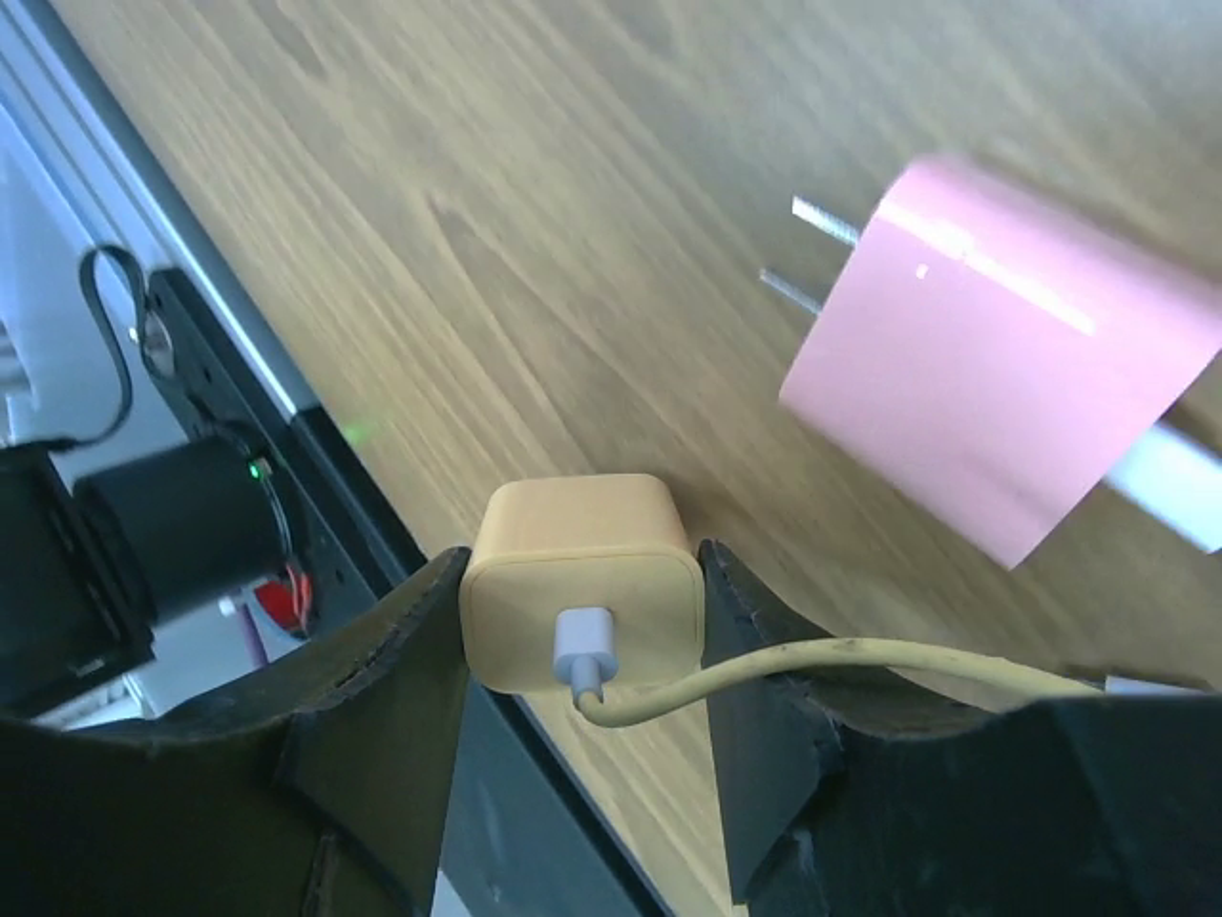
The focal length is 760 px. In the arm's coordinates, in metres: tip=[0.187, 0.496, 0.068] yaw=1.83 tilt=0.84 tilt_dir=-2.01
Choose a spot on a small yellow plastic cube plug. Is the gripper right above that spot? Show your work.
Small yellow plastic cube plug: pixel (566, 545)
Spot straight below the gripper: (588, 561)
Offset right in the picture ≈ 0.006 m (as if seen from straight overhead; perspective puts the point's pixel left of the landing spot)
Offset up in the picture ≈ 0.012 m
Picture right, in the arm's axes = (cos(yaw), sin(yaw)) = (cos(1.83), sin(1.83)) = (-0.256, 0.967)
Picture up, in the arm's axes = (-sin(yaw), cos(yaw)) = (-0.967, -0.256)
Move = offset right · picture right + offset up · picture up = 0.006 · (-0.256, 0.967) + 0.012 · (-0.967, -0.256) = (-0.013, 0.003) m
New position = tip + move = (0.187, 0.496) + (-0.013, 0.003) = (0.174, 0.499) m
Distance to move = √((-0.013)² + 0.003²) = 0.013 m
Lined up (within 0.02 m)? 0.013 < 0.02, so yes
